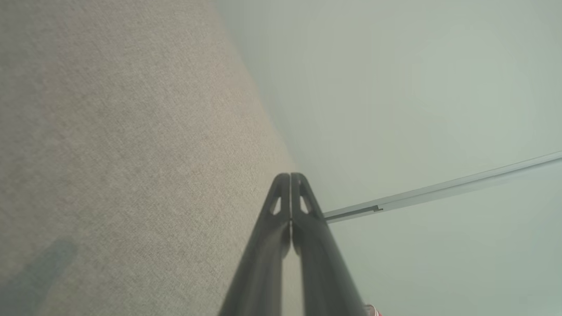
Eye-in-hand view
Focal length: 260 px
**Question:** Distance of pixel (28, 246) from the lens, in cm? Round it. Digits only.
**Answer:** 12

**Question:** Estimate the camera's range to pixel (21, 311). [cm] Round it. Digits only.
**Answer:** 12

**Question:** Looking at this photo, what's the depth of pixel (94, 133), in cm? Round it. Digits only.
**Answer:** 16

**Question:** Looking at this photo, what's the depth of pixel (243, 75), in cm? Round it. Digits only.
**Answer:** 37

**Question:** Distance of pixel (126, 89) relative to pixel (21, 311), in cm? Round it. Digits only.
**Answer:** 14

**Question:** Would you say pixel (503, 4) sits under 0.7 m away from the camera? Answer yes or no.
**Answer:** Yes.

